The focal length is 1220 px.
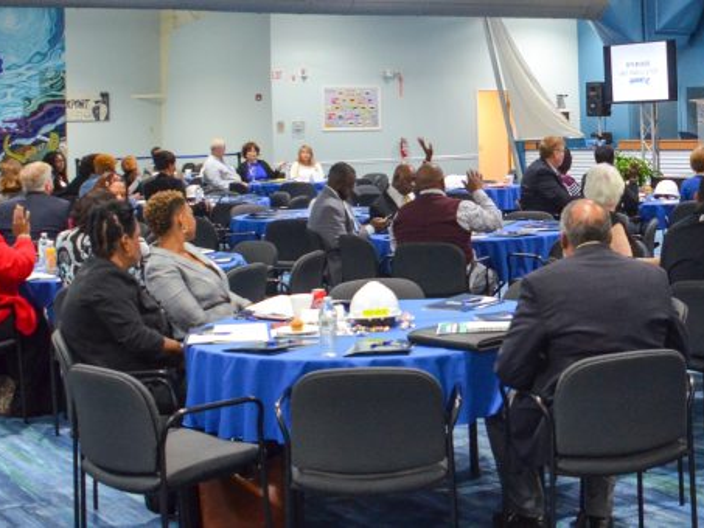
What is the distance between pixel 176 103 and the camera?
20.1m

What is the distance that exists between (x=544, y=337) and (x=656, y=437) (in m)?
0.47

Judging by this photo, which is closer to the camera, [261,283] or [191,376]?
[191,376]

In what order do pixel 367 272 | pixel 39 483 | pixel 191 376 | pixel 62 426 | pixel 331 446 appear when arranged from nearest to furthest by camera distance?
pixel 331 446 → pixel 191 376 → pixel 39 483 → pixel 62 426 → pixel 367 272

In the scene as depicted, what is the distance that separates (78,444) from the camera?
4278mm

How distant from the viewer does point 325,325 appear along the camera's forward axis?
4435 mm

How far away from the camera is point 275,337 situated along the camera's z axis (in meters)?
4.46

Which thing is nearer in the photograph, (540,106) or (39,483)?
(39,483)

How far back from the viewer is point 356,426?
11.9 feet

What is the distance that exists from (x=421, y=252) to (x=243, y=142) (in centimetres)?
1221

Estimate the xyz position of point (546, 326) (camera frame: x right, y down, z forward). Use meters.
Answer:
(0.61, 0.20, 3.90)

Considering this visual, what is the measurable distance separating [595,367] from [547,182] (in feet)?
20.1

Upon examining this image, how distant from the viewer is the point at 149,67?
66.5ft

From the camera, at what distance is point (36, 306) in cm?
667

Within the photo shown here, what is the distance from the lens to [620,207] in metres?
9.99

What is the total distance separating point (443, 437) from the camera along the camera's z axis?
374cm

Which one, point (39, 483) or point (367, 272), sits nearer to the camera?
point (39, 483)

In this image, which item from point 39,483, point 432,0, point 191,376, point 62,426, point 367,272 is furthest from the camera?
point 432,0

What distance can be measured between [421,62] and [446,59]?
0.51m

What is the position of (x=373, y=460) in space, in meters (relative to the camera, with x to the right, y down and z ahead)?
(0.06, 0.59, 3.67)

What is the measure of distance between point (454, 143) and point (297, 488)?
1751cm

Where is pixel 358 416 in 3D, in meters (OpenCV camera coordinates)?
(0.02, 0.45, 3.61)

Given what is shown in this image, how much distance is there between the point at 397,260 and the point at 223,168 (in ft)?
26.9
